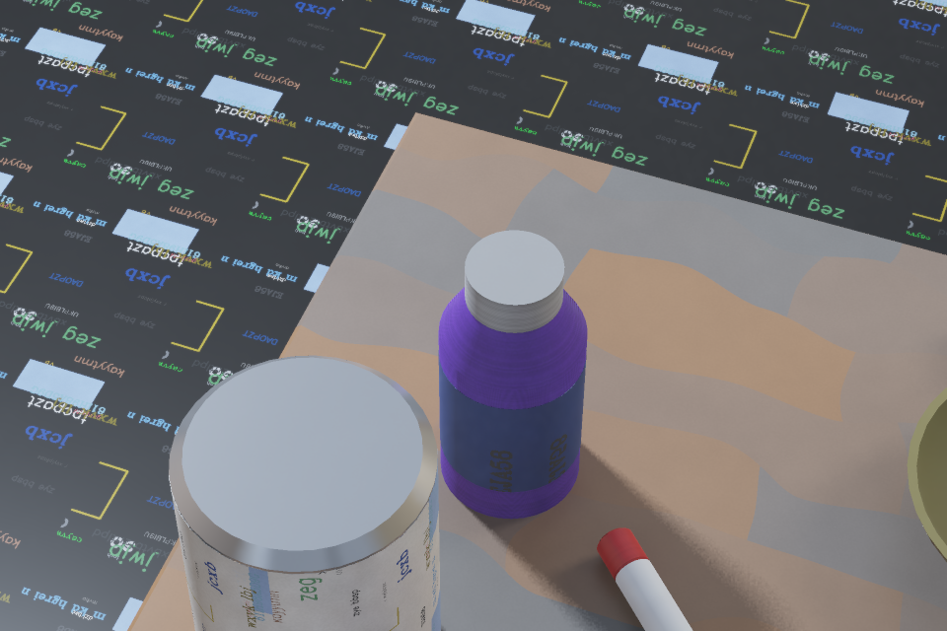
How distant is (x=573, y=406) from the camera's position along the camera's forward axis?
27.80 inches

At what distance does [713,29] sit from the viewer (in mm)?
1924

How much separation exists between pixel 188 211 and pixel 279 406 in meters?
1.177

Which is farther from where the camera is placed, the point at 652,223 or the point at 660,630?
the point at 652,223

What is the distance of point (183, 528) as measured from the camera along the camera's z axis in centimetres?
61.2

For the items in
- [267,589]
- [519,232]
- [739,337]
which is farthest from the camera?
[739,337]

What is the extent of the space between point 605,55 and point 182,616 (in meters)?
1.249

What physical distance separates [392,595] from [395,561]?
0.61 inches

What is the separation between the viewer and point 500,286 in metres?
0.670

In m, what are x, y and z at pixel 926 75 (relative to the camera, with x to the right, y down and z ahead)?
(0.381, -0.202, 1.887)

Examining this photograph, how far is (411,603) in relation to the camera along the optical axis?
0.634m

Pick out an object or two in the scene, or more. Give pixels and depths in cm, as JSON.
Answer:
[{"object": "bottle", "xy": [511, 379], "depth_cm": 68.2}]

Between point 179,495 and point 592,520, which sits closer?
point 179,495

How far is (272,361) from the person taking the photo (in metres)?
0.637

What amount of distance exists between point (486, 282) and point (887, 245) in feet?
0.670

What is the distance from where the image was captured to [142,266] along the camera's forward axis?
174.8 centimetres

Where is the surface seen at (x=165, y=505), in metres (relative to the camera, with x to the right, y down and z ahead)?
(-0.220, 0.135, 1.601)

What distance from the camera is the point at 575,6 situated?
1.942 metres
